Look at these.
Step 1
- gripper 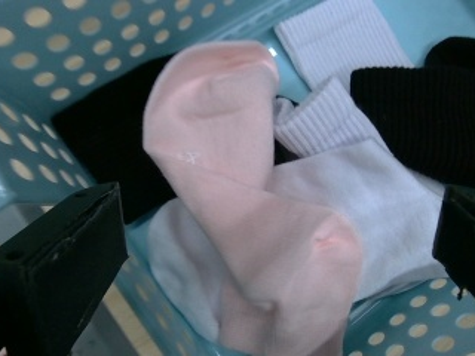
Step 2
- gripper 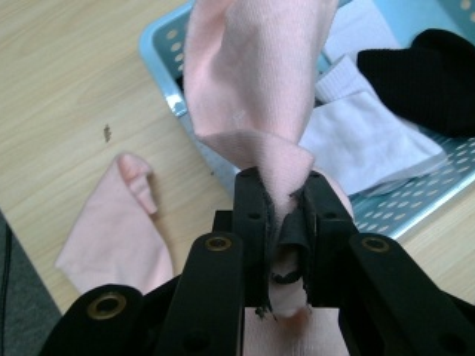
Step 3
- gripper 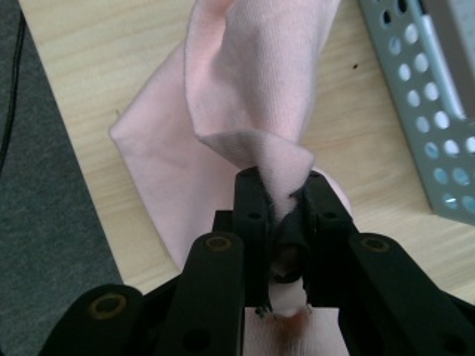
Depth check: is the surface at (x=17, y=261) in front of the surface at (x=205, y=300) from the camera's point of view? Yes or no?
no

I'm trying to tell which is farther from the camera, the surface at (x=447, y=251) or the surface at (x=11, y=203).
the surface at (x=11, y=203)

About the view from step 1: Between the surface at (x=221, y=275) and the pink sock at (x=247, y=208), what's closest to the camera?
the pink sock at (x=247, y=208)

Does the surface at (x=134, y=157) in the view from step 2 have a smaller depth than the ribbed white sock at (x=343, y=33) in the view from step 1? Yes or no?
no

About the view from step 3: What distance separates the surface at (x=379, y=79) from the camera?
~7.6 inches

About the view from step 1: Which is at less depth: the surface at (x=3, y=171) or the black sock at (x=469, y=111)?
the surface at (x=3, y=171)

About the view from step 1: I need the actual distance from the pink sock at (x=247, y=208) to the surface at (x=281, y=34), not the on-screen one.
~4.7 inches

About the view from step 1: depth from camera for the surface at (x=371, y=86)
~6.5 inches

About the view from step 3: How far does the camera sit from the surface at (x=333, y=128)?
~7.6 inches

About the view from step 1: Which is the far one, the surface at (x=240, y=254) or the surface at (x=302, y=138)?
the surface at (x=302, y=138)

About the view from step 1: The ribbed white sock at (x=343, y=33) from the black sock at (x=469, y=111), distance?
~3.4 inches

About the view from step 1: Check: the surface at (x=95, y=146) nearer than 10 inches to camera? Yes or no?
yes

